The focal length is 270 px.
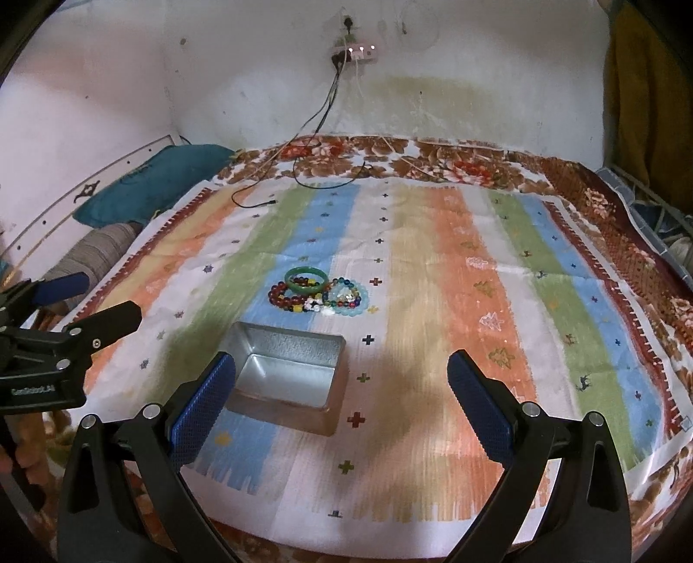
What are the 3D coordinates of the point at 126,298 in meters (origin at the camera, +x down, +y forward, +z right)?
(0.033, 0.431, -0.475)

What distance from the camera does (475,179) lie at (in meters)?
0.745

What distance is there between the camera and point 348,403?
0.279 m

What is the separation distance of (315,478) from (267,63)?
126.6 cm

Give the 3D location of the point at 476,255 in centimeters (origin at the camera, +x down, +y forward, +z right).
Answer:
(-5.3, 46.7, 25.1)

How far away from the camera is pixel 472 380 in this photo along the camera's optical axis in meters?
0.088

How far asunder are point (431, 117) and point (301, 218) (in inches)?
26.88

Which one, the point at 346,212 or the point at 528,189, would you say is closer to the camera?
the point at 346,212

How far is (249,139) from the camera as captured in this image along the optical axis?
1.026 m

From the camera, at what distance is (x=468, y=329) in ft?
1.134

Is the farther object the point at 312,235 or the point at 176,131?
the point at 176,131

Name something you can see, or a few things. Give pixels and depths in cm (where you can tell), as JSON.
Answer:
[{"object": "pale blue bead bracelet", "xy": [349, 299]}, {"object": "green bangle", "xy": [306, 277]}, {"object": "dark red bead bracelet", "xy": [283, 300]}, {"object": "floral bedspread", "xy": [455, 156], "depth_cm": 80.9}]

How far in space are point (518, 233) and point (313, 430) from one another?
1.959ft

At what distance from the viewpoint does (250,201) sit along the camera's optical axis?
0.718m

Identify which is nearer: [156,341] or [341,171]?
[156,341]

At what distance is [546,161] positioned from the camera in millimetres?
755

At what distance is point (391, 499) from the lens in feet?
0.604

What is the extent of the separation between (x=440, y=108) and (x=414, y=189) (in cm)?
44.0
